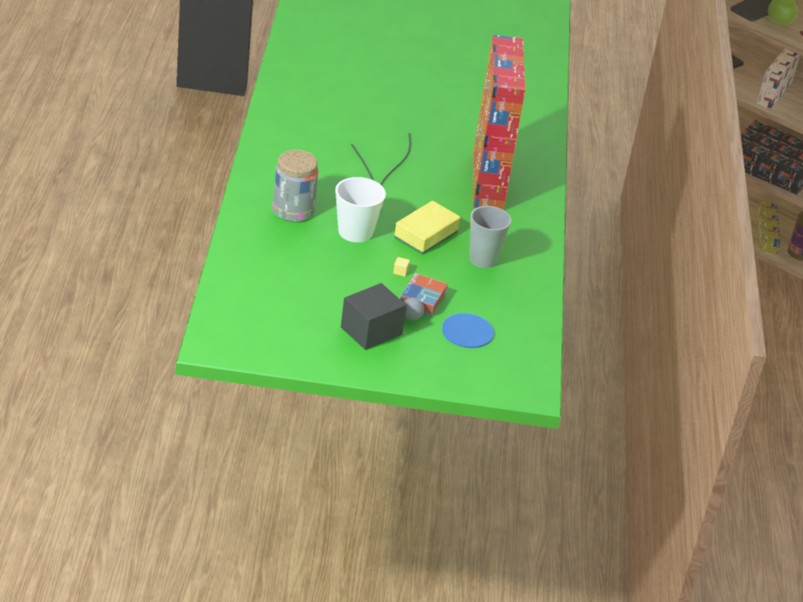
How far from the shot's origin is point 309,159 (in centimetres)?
328.8

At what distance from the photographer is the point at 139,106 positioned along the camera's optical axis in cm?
505.8

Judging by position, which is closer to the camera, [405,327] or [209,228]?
[405,327]

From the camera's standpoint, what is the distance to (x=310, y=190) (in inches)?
129.58

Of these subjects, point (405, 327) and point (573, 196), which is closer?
point (405, 327)

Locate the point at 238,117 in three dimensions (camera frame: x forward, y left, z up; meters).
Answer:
(5.070, 0.455, 0.512)

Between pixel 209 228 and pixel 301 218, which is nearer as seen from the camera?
pixel 301 218

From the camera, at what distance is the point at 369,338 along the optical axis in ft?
10.015

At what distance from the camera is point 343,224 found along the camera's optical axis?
3.283 metres

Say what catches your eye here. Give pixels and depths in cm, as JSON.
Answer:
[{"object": "coaster", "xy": [467, 330], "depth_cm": 313.2}]

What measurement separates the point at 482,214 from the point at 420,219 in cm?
11.9

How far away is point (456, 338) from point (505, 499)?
97.6cm

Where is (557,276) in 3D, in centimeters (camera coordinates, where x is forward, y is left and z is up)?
(328.9, -28.4, 4.5)

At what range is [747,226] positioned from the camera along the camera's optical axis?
314.3cm

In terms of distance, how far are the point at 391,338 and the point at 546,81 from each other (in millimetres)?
949

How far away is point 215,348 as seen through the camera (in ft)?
9.927

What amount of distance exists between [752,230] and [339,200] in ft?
6.420

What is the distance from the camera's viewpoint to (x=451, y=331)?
3.125m
